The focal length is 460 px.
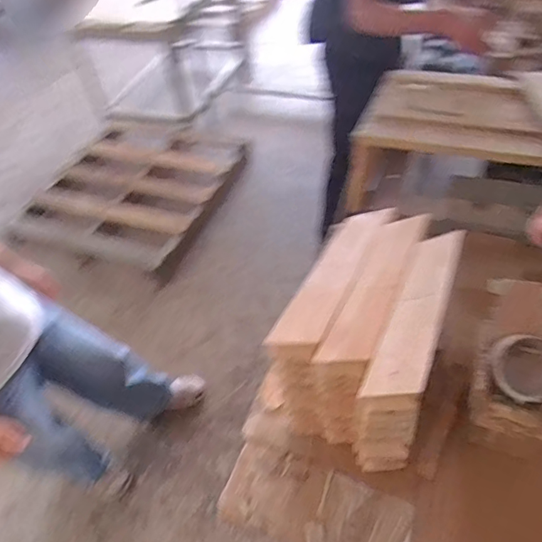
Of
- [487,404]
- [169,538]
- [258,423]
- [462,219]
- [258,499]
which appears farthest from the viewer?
[169,538]

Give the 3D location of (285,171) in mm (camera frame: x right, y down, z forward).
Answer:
(67, -475, 2190)

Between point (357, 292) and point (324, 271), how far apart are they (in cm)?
5.6

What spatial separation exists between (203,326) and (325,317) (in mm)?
1169

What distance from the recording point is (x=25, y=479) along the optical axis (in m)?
1.337

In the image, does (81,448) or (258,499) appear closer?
(258,499)

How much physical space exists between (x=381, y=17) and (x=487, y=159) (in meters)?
0.491

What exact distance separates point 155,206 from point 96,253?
35.9 cm

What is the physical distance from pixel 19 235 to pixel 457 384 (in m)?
1.816

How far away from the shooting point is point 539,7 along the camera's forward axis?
1.334m

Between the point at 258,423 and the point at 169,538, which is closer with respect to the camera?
the point at 258,423

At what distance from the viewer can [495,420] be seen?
0.621 meters

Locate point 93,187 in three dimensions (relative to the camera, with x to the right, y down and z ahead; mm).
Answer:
(-836, -395, 2164)

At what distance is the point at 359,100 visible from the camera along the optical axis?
1.377 m

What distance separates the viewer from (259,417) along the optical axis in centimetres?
80.4

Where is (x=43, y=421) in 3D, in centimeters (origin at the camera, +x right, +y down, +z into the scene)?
(-51.2, 34.0, 103.3)

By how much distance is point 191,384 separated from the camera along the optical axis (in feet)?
5.024

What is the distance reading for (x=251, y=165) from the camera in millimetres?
2312

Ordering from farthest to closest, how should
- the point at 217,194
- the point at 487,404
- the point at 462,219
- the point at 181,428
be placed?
the point at 217,194
the point at 181,428
the point at 462,219
the point at 487,404

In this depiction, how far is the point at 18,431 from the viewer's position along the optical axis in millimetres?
905

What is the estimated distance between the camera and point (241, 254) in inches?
72.50

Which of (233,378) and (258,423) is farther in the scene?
(233,378)

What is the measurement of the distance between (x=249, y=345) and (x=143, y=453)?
493 mm
